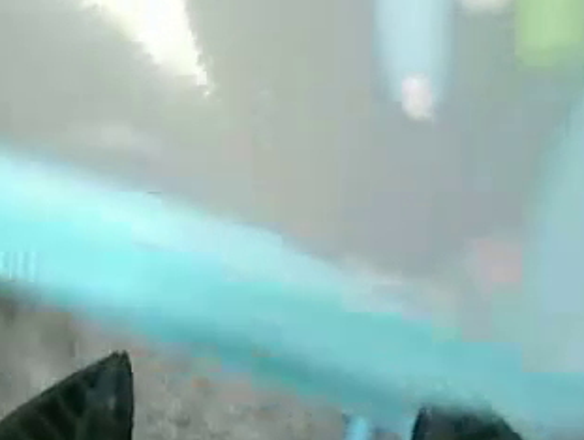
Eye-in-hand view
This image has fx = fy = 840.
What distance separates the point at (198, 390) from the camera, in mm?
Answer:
236
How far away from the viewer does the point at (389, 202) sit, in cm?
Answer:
20.3
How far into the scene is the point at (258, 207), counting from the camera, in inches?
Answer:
8.0
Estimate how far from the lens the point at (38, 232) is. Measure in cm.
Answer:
14.8
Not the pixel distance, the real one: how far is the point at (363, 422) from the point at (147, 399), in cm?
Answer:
6.2
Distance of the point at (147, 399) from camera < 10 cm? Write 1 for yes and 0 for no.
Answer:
0
